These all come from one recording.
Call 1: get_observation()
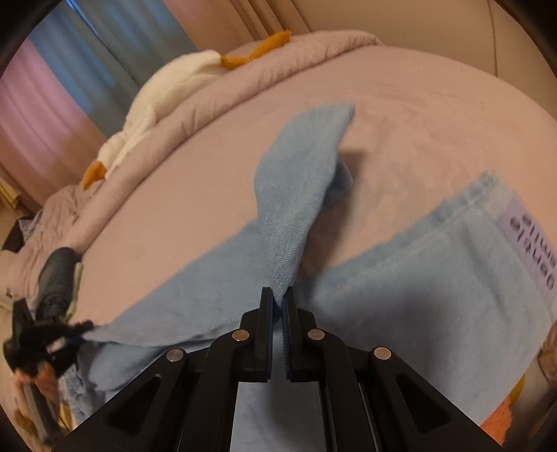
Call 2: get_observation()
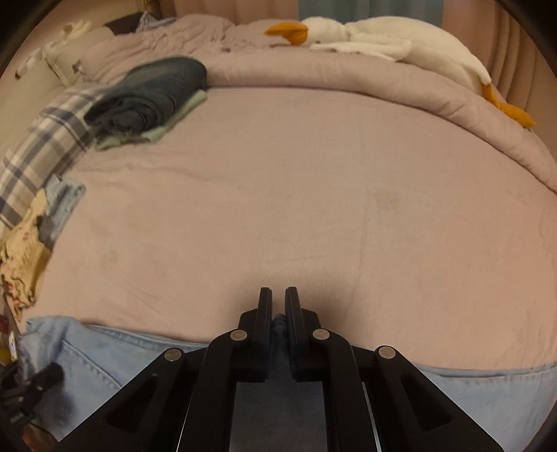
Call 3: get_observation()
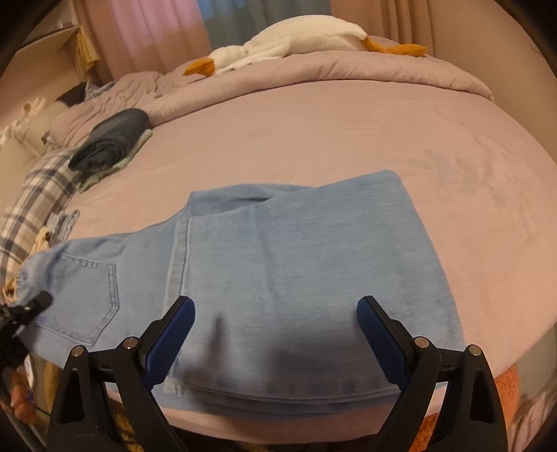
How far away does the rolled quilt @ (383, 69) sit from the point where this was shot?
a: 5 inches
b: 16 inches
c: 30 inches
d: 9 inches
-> b: 16 inches
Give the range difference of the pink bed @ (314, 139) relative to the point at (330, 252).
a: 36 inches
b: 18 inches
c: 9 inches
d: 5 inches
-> d: 5 inches
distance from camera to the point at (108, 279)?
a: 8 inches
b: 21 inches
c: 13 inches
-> a: 8 inches
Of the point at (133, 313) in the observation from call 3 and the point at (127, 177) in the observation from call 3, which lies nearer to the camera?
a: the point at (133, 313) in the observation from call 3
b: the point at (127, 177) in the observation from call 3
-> a: the point at (133, 313) in the observation from call 3
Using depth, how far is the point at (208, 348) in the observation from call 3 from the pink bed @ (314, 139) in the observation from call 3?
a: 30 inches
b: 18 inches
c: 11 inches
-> c: 11 inches
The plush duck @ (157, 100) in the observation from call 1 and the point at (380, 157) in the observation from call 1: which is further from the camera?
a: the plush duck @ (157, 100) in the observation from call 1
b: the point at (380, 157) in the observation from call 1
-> a: the plush duck @ (157, 100) in the observation from call 1
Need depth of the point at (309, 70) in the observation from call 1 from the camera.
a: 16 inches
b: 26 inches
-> a: 16 inches
